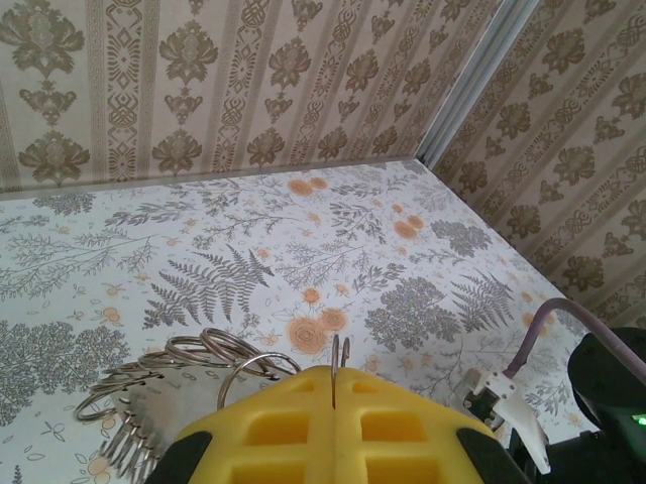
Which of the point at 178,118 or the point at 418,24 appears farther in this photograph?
the point at 418,24

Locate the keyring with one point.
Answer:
[340, 353]

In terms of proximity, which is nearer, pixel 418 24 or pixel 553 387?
pixel 553 387

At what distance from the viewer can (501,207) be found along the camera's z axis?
80.6 cm

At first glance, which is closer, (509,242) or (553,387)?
(553,387)

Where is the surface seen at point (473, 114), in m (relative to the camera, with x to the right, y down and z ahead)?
(0.306, -0.266, 0.812)

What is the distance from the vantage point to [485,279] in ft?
2.036

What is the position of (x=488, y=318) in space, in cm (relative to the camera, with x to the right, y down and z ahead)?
(22.9, 10.7, 55.6)

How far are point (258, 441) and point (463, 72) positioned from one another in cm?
84.9

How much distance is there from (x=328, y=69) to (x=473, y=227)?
0.383 m

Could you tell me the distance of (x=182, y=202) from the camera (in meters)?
0.506

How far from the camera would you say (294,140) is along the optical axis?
0.651 m

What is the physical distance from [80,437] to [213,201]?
313 mm

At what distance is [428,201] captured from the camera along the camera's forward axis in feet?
2.412

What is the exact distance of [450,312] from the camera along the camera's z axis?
0.537m

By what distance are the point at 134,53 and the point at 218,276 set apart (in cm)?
25.7

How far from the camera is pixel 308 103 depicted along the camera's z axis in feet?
2.002

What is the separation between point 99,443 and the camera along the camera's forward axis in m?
0.293
